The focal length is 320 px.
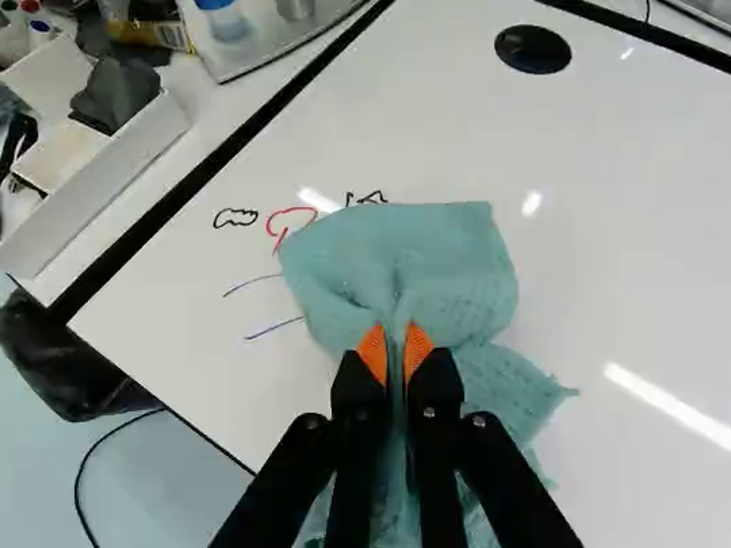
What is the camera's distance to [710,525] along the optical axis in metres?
0.18

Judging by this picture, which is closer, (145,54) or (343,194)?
(343,194)

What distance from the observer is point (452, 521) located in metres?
0.09

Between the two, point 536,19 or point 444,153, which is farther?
point 536,19

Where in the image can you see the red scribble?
(293, 225)

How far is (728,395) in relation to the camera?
0.676ft

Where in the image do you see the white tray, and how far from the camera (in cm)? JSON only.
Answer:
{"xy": [103, 203], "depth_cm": 37.3}

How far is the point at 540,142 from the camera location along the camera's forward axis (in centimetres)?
31.2

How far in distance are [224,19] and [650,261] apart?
590 mm

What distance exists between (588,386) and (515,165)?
8.08 inches

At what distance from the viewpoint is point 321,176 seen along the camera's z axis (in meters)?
0.31

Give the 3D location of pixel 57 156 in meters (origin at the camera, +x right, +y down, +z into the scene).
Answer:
(-0.341, -0.130, 0.383)

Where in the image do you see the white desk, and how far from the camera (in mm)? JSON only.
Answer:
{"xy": [665, 232], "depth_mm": 263}

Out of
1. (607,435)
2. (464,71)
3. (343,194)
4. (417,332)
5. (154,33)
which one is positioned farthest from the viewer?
(154,33)

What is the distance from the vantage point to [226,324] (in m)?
0.26

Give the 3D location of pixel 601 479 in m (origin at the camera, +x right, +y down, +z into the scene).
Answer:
(0.155, 0.136, 0.194)

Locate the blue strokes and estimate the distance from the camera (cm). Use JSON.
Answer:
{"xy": [270, 329], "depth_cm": 25.4}

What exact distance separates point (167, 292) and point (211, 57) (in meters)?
0.36

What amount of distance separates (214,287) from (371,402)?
0.20 metres

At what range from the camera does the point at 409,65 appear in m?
0.37

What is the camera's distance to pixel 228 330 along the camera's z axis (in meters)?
0.26

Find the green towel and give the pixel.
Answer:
[414, 265]
